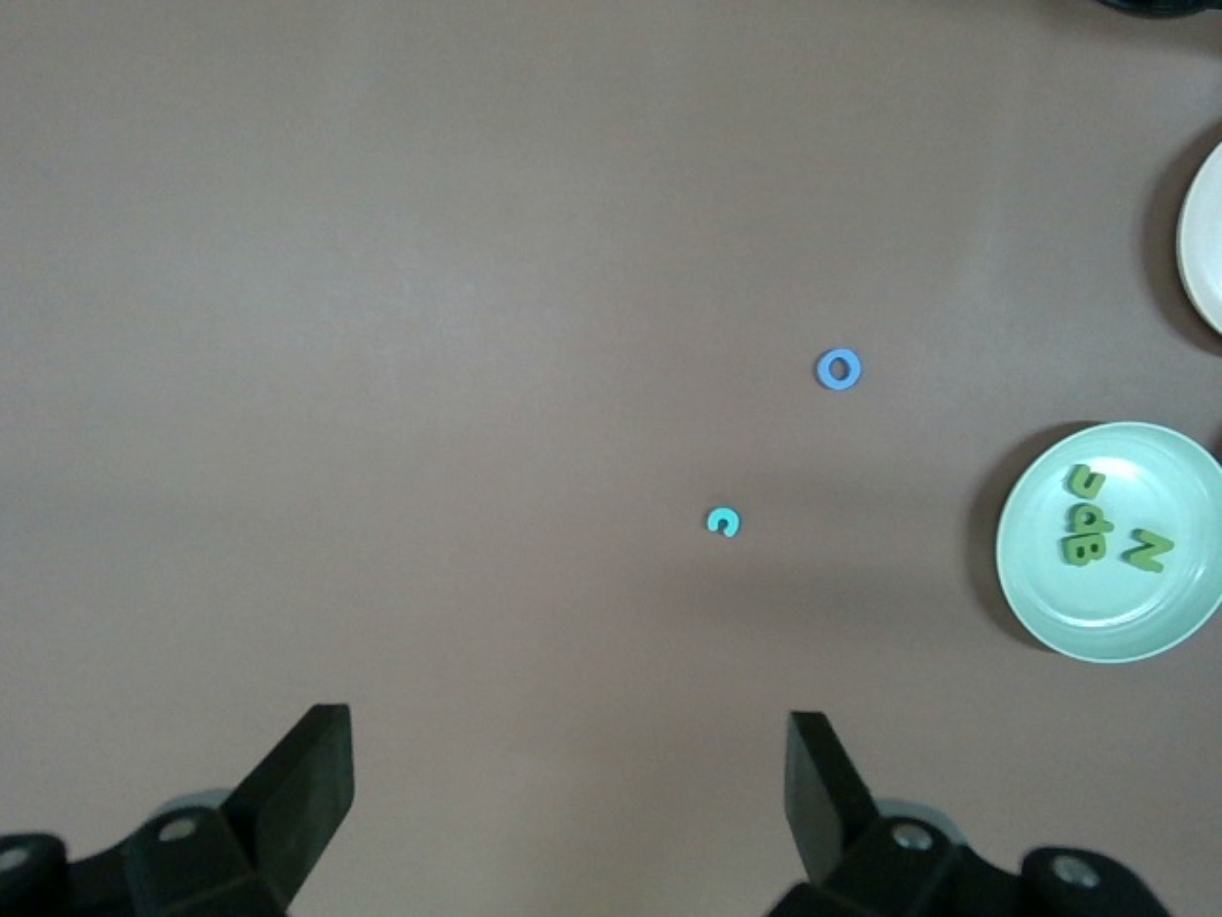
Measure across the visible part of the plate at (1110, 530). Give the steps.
Actual size ≈ 19.6 cm
Edge pixels: (1109, 425), (1109, 661)
Size in pixels = 661 - 425 = 236 px
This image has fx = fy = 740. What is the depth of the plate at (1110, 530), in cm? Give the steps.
Depth = focal length * actual size / size in pixels = 740 * 19.6 / 236 = 61.5 cm
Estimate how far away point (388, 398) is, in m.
0.602
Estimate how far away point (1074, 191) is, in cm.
58.6
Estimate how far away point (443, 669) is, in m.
0.625
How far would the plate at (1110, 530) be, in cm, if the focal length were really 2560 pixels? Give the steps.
Depth = focal length * actual size / size in pixels = 2560 * 19.6 / 236 = 212.6 cm
